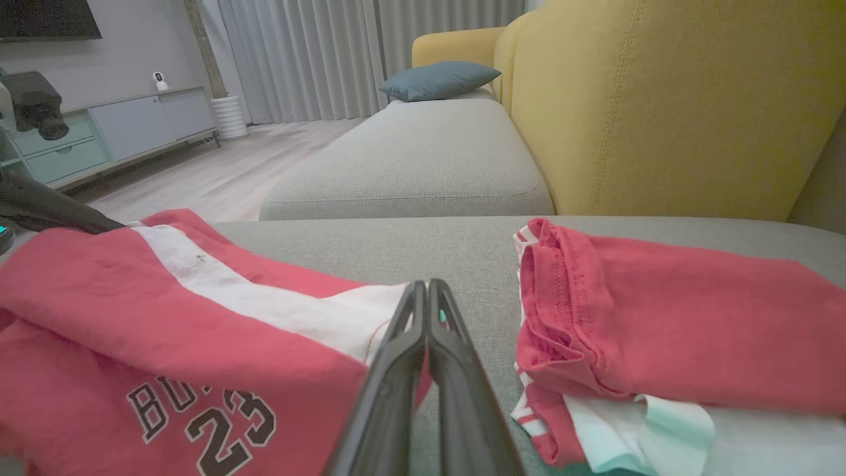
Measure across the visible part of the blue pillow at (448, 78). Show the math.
Actual size ~ 53.2 cm
Opposite edges: (386, 93), (492, 68)
Apparent size = sqrt((492 - 386)**2 + (93 - 68)**2) = 109 px
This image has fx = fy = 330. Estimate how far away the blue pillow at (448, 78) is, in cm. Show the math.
Depth = focal length * actual size / apparent size = 330 * 53.2 / 109 = 161.1 cm
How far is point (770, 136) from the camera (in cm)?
38.2
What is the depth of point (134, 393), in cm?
14.0
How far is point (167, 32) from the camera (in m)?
2.563
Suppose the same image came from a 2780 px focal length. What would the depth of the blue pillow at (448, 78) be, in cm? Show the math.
Depth = focal length * actual size / apparent size = 2780 * 53.2 / 109 = 1356.8 cm
